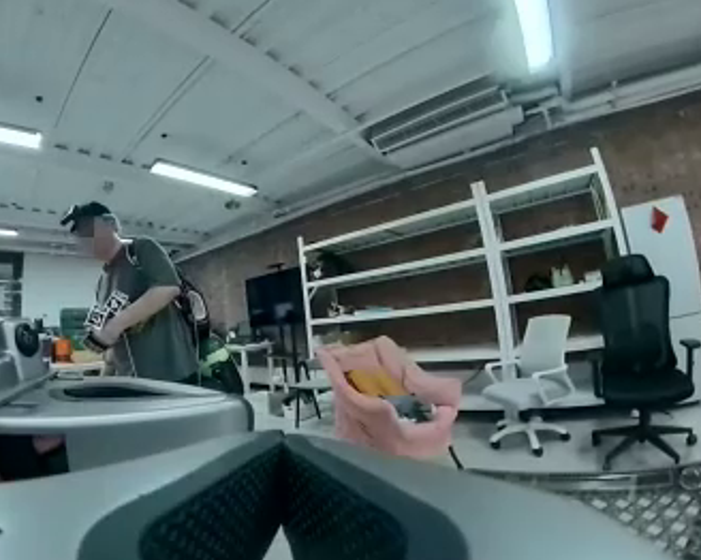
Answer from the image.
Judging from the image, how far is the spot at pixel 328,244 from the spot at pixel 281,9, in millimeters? roughly 2151 mm
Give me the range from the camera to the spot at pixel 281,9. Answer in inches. roughly 57.6 in
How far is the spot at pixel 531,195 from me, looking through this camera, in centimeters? roughly 249.0 cm
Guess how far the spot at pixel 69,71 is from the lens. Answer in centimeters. roughly 134.2 cm
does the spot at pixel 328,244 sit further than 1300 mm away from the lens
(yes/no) yes
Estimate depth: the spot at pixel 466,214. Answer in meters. roughly 2.809 m
